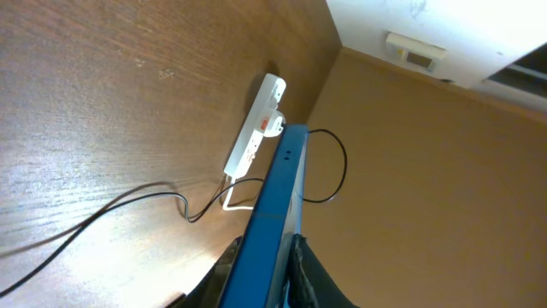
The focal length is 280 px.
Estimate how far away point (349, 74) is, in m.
0.848
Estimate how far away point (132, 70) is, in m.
0.263
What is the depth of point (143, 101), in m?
0.291
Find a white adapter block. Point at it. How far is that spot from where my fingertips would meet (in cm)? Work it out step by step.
Where the fingertips would meet: pixel (271, 252), depth ≈ 9.5 cm
White adapter block: pixel (265, 120), depth ≈ 48.7 cm
Forward = object depth - fingertip depth = 48.7 - 9.5 = 39.2 cm
Right of the fingertips ≈ -1.4 cm
Down from the fingertips ≈ -9.4 cm
Total distance = √(forward² + right² + down²) = √(39.2² + (-1.4)² + (-9.4)²) = 40.3 cm
